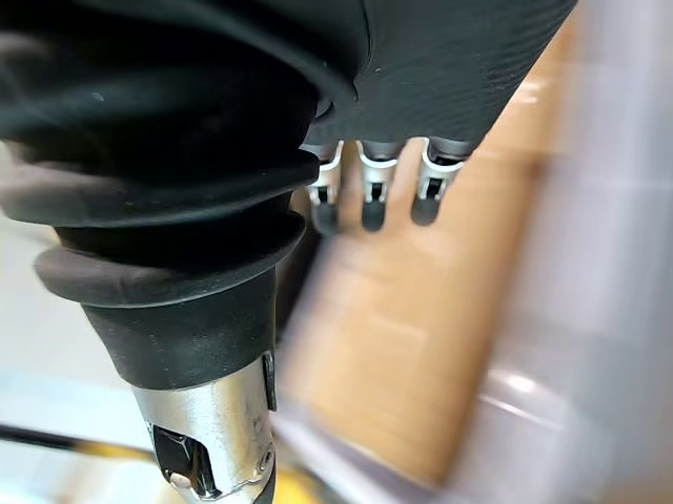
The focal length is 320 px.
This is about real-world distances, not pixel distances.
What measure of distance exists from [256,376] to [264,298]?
2.4 cm

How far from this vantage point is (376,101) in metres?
0.08

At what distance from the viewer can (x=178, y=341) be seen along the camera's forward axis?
70 millimetres

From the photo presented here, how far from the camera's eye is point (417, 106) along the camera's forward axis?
82 mm

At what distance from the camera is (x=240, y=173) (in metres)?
0.05

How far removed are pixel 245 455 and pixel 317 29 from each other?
0.10 m

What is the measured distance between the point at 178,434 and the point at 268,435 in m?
0.03

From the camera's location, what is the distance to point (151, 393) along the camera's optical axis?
7.7cm

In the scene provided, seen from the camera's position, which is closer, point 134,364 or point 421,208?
point 134,364

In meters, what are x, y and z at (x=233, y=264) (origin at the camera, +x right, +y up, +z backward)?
(-0.019, 0.000, -0.062)

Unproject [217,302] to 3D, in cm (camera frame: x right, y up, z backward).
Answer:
(-2.4, -0.8, -6.9)

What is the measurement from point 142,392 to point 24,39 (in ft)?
0.23

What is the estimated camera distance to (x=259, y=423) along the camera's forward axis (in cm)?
9.2

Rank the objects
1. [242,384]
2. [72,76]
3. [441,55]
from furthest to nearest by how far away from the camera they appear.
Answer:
[242,384] → [441,55] → [72,76]

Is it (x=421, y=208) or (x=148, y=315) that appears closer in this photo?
(x=148, y=315)

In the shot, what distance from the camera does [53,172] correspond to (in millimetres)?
47

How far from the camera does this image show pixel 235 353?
7.8 centimetres

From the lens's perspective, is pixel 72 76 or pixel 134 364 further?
pixel 134 364

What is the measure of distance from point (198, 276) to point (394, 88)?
0.06 m

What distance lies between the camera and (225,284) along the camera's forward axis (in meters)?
0.06

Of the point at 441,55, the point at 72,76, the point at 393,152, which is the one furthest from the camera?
the point at 393,152

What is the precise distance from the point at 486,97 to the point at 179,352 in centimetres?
9.6

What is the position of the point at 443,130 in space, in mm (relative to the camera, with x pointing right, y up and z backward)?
(35, 42, -98)
